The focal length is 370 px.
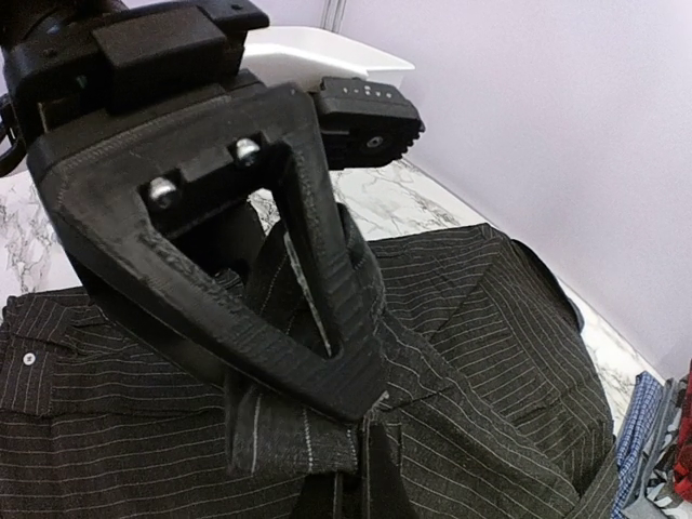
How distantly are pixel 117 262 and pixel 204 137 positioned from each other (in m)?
0.030

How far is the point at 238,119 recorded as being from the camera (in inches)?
2.91

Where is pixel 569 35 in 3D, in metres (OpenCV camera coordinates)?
(0.316, -0.300, 0.376)

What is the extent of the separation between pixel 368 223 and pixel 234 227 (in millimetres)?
366

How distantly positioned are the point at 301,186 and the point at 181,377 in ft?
0.835

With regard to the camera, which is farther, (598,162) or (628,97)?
(598,162)

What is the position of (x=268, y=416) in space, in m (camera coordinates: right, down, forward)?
(-0.014, 0.034, 0.073)

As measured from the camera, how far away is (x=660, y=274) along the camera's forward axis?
379 mm

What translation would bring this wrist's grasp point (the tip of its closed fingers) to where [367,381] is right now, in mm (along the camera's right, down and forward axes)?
(5, -24, -15)

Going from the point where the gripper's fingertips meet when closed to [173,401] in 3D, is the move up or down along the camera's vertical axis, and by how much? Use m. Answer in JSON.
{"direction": "down", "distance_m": 0.062}

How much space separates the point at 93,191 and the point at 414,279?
0.376m

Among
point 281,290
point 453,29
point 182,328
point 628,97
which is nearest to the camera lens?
point 182,328

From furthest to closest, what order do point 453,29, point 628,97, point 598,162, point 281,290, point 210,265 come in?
point 453,29 > point 598,162 > point 628,97 > point 210,265 > point 281,290

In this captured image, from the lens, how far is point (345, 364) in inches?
3.02

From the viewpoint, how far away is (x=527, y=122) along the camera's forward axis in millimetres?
477

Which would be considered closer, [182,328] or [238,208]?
[182,328]

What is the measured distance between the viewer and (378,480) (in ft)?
0.218

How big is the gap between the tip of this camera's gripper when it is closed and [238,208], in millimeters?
87

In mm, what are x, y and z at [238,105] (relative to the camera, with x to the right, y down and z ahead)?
(-21, -33, 74)

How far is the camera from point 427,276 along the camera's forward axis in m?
0.410

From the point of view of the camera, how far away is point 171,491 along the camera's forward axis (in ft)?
0.678

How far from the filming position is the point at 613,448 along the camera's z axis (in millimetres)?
256

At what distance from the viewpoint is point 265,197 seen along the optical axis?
0.459 meters

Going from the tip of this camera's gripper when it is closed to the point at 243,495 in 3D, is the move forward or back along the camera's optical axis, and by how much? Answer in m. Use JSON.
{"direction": "forward", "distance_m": 0.124}

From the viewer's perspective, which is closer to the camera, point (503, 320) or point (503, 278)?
point (503, 320)

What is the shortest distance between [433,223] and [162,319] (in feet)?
1.604

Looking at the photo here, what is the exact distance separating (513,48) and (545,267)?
1.060 ft
